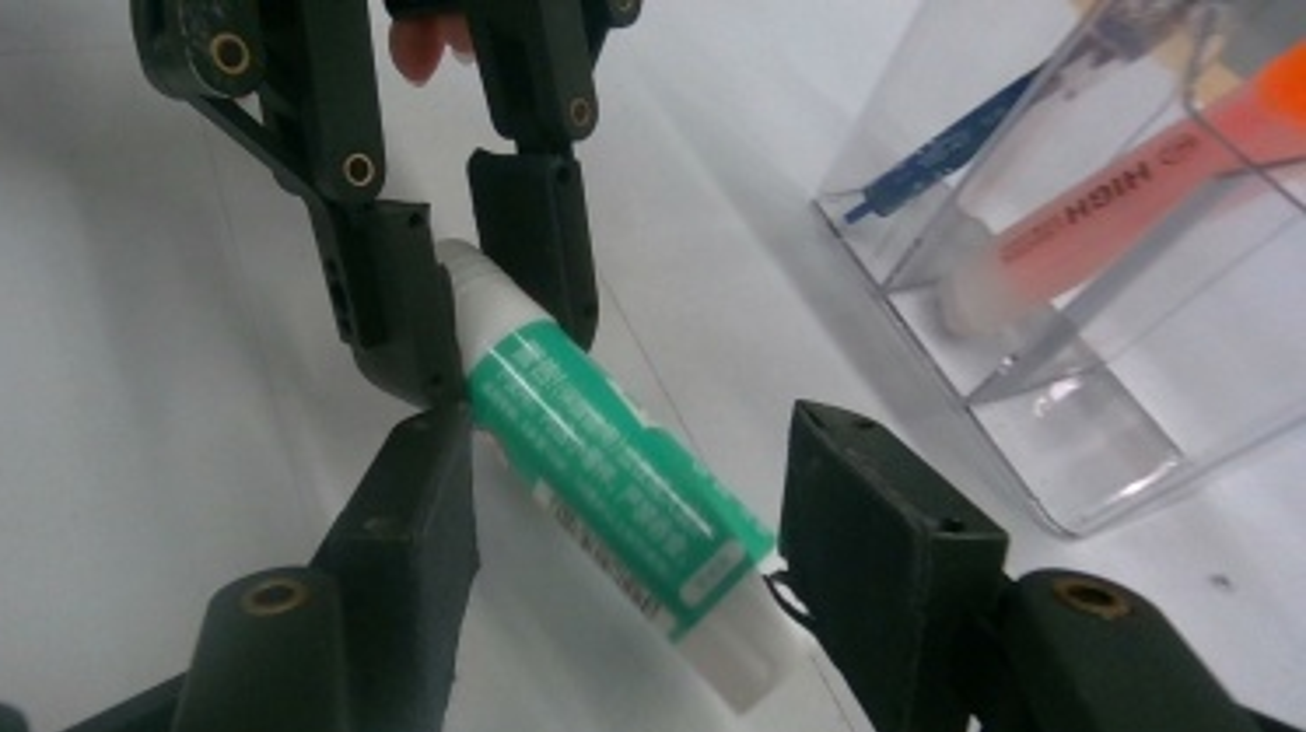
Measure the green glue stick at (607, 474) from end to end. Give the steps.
True span ~ 7.7 cm
Opposite edges: (459, 326), (793, 660)
Span in the image = sqrt((793 - 459)**2 + (660 - 326)**2) = 472 px
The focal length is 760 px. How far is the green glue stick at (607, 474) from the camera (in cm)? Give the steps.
Depth = focal length * true span / span in the image = 760 * 7.7 / 472 = 12.4 cm
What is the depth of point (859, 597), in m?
0.084
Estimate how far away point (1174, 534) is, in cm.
19.7
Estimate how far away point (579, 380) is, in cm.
13.0
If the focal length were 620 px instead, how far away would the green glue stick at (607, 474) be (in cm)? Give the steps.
Depth = focal length * true span / span in the image = 620 * 7.7 / 472 = 10.1 cm
